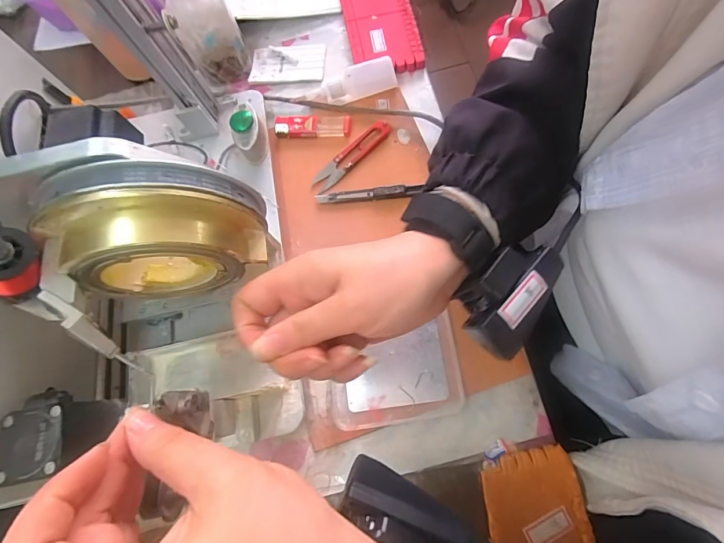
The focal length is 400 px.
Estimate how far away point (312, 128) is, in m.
0.429
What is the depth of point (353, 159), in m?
0.410
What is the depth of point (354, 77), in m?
0.424
